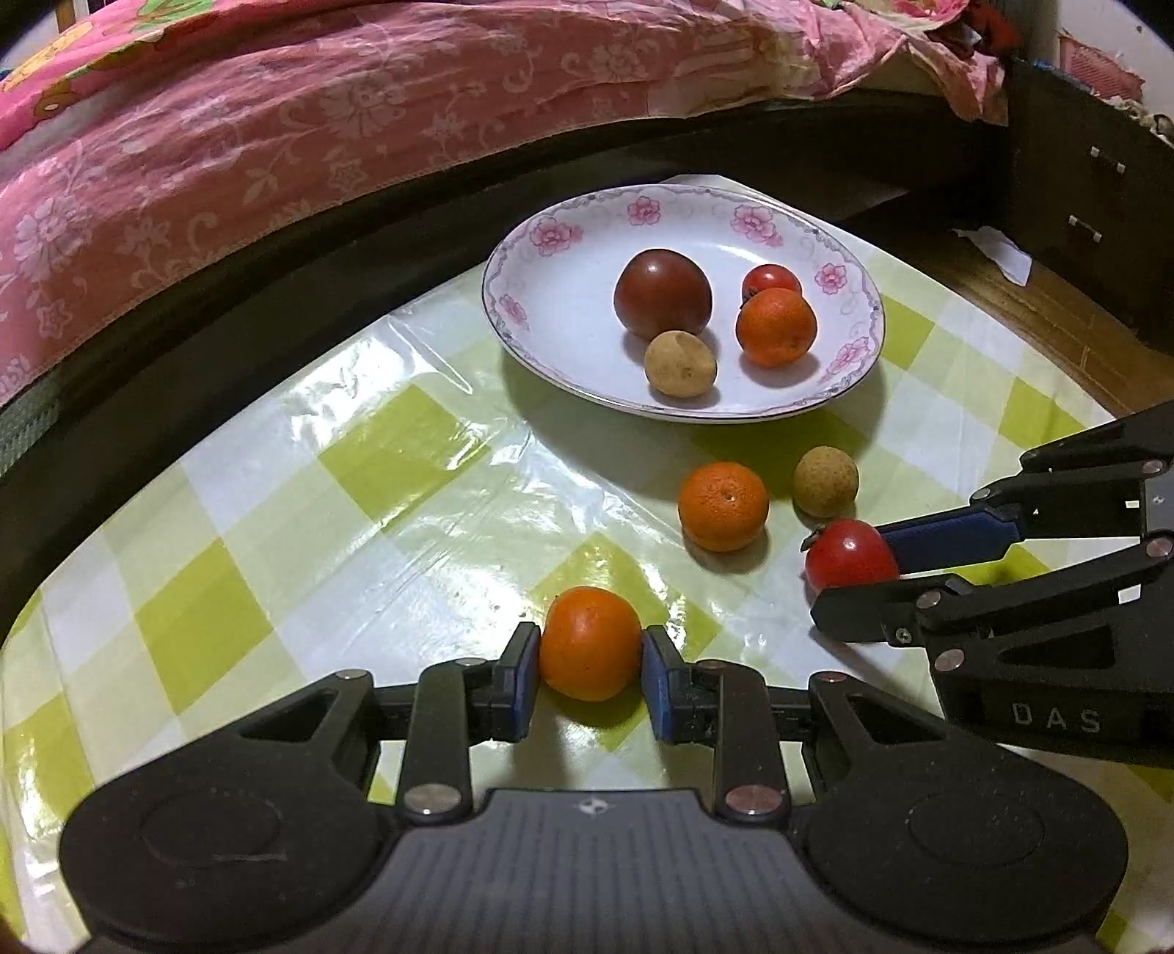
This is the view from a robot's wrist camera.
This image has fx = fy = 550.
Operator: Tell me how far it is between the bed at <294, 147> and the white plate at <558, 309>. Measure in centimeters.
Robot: 15.6 centimeters
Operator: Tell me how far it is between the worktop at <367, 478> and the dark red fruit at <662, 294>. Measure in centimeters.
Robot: 14.1 centimeters
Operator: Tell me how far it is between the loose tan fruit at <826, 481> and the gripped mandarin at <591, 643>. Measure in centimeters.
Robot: 10.1 centimeters
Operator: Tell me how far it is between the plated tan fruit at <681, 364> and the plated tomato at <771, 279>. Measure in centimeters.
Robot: 7.3 centimeters
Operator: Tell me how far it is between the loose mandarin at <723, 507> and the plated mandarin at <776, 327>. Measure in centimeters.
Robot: 8.7 centimeters
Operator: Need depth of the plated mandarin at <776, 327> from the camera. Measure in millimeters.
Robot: 206 millimeters
